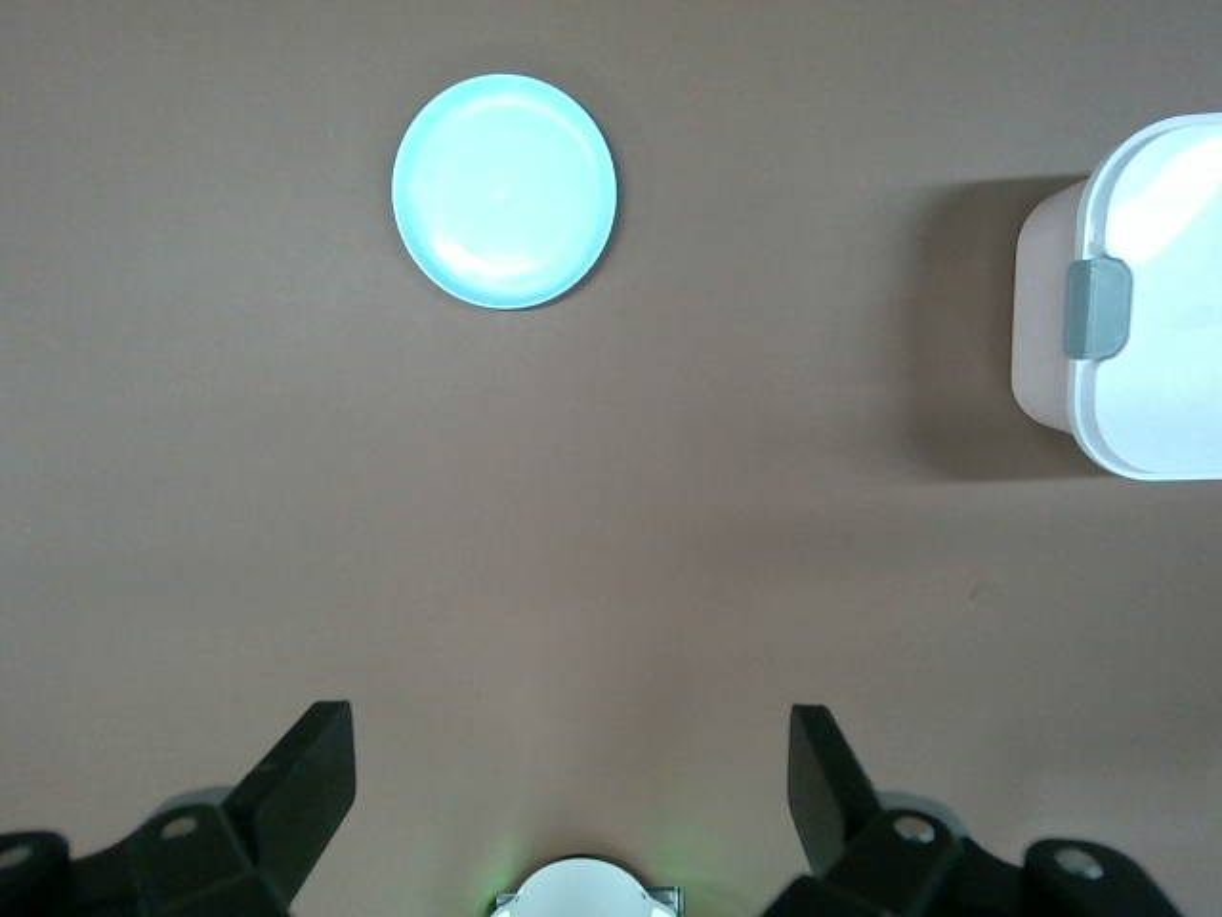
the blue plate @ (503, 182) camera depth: 61.6 centimetres
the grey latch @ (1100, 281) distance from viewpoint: 48.2 centimetres
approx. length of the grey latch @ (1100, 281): 6.5 centimetres
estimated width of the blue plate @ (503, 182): 18.5 centimetres
